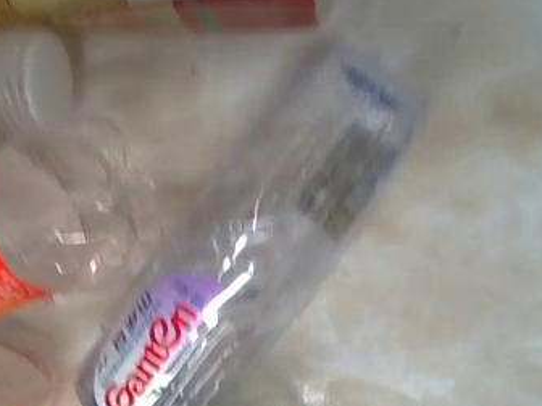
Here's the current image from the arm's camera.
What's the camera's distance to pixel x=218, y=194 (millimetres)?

Depth: 246 millimetres.

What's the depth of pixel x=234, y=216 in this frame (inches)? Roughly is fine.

9 inches.

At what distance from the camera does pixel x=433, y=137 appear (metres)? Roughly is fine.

That's 0.25 metres.

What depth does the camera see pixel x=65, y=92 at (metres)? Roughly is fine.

It's 0.24 metres away.

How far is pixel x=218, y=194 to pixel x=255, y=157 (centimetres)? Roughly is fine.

That's roughly 2 centimetres.

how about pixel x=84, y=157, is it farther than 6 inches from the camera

Yes

